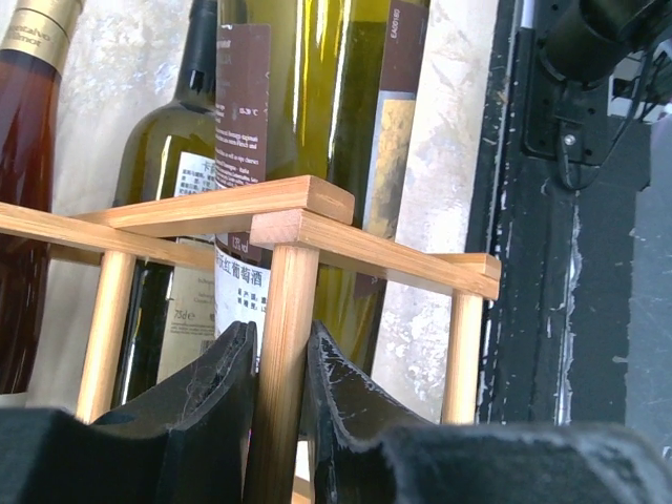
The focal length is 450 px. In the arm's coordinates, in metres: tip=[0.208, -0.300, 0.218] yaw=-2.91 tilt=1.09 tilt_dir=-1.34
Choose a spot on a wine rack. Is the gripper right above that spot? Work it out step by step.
Wine rack: at (294, 210)
Where the gripper would land: (279, 332)
Gap right in the picture ~ 0.005 m
Gap up in the picture ~ 0.029 m
Picture right, in the arm's axes = (cos(yaw), sin(yaw)) = (cos(-2.91), sin(-2.91)) = (-0.973, -0.230)
Picture up, in the arm's axes = (-sin(yaw), cos(yaw)) = (0.230, -0.973)
Move = gap right * picture right + gap up * picture up = 0.005 * (-0.973, -0.230) + 0.029 * (0.230, -0.973) = (0.002, -0.029) m
Goal = tip + move = (0.208, -0.300) + (0.002, -0.029) = (0.210, -0.329) m
Length of the move = sqrt(0.002**2 + (-0.029)**2) = 0.029 m
Lined up (within 0.02 m)? 0.029 >= 0.02, so no
